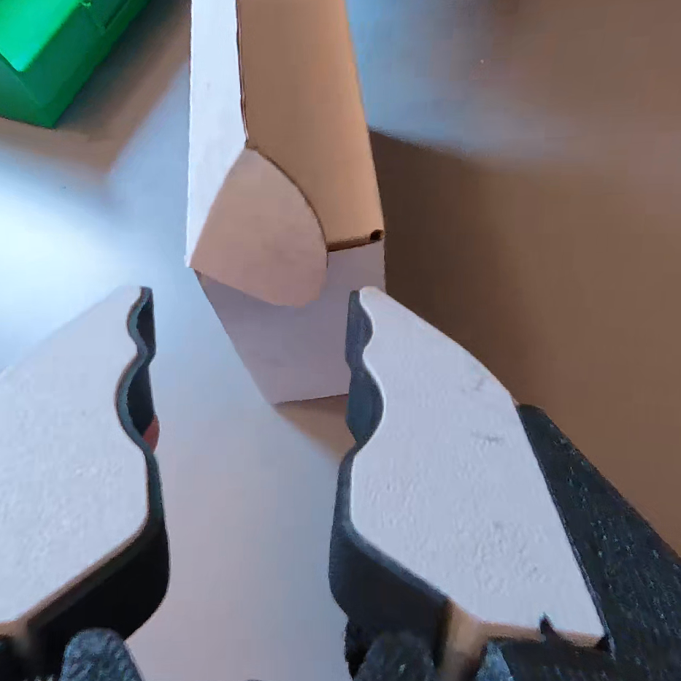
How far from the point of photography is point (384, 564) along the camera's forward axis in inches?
2.76

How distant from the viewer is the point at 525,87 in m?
0.316

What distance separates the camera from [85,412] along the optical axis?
85 millimetres

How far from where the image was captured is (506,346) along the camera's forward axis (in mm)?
256

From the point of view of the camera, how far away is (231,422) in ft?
0.825

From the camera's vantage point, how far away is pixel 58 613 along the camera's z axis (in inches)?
2.36

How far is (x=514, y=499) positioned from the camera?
0.267ft

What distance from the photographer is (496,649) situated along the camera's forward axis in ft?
0.211

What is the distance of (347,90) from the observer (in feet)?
0.589
